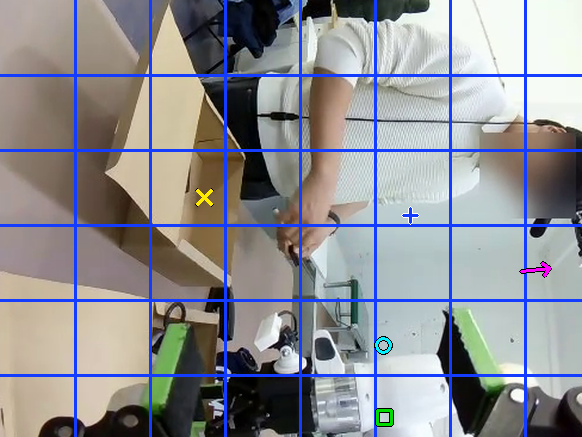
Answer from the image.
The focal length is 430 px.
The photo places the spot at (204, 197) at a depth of 0.71 m.
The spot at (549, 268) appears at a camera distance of 3.45 m.
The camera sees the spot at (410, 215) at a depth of 3.51 m.
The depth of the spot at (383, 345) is 3.67 m.
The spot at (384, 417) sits 0.48 m from the camera.
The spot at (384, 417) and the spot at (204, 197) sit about 0.44 m from each other.
